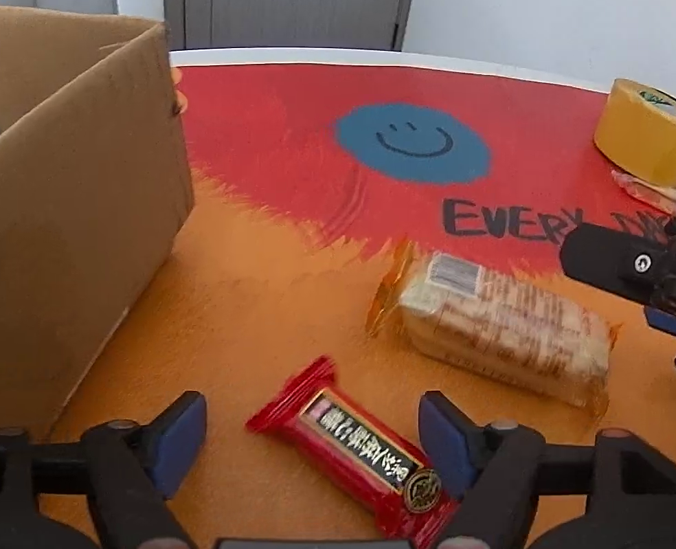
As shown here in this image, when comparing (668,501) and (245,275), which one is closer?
(668,501)

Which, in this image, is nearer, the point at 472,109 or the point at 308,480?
the point at 308,480

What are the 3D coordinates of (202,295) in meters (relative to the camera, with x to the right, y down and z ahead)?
(-0.053, 0.008, 0.195)

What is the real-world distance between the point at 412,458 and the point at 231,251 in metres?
0.117

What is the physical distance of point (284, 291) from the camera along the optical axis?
203mm

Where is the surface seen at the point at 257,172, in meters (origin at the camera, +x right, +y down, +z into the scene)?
(-0.041, -0.052, 0.255)

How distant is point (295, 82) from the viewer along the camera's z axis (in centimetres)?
33.2

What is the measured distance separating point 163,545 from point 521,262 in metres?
0.212

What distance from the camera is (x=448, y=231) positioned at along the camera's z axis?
0.243m

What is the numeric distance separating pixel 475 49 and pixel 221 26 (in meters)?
0.886

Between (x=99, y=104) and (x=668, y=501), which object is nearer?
(x=668, y=501)

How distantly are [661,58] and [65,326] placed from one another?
0.898 metres

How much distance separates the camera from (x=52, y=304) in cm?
11.9

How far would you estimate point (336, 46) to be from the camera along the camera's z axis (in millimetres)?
1766

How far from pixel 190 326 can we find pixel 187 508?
70mm

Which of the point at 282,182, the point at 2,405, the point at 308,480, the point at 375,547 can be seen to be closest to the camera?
the point at 375,547

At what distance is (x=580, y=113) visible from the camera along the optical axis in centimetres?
37.4

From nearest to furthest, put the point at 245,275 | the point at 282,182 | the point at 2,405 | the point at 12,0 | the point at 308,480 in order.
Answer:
the point at 2,405 → the point at 308,480 → the point at 245,275 → the point at 282,182 → the point at 12,0

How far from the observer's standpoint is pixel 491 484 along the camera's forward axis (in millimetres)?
77

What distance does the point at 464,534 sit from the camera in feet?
0.208

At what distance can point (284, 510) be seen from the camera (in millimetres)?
143

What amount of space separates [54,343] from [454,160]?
0.771ft

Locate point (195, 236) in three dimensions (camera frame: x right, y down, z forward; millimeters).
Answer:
(-62, -17, 218)
